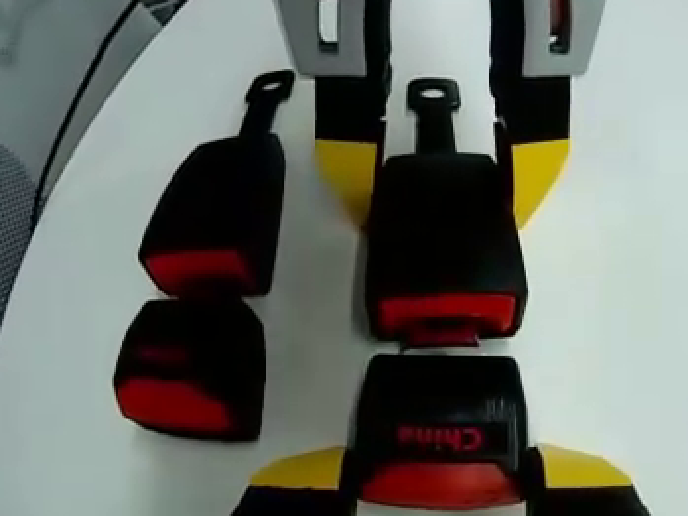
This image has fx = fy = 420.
(1) What is the distance between the camera and the surface at <509, 296>?
Solution: 11.7 cm
(2) What's the z-distance of the surface at <115, 513> from the camera?
Solution: 12.7 cm
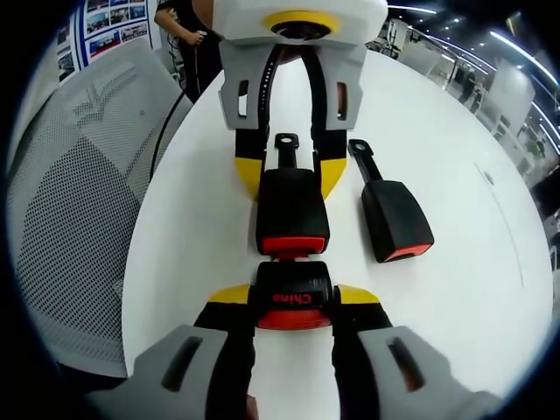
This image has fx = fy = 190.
(3) What is the distance between the camera and the surface at <346, 95>?
Solution: 10.1 cm
(4) What's the z-distance of the surface at <307, 255> from the camera?
Solution: 12.6 cm
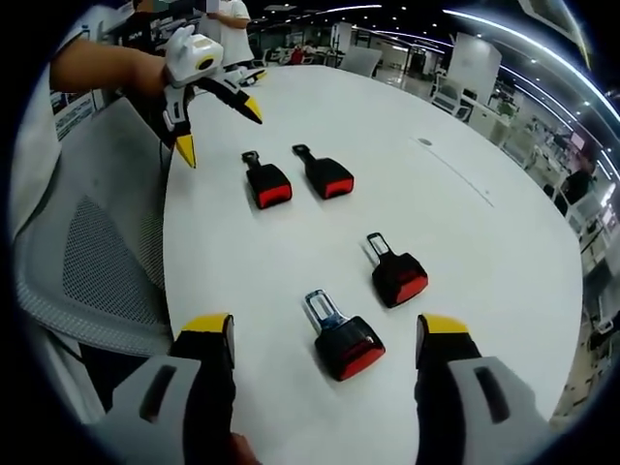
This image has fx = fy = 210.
(5) What is the distance between the camera and the surface at <305, 241>?
Solution: 24.3 cm
(6) What's the z-distance of the surface at <366, 393> from the camera?
Solution: 13.9 cm
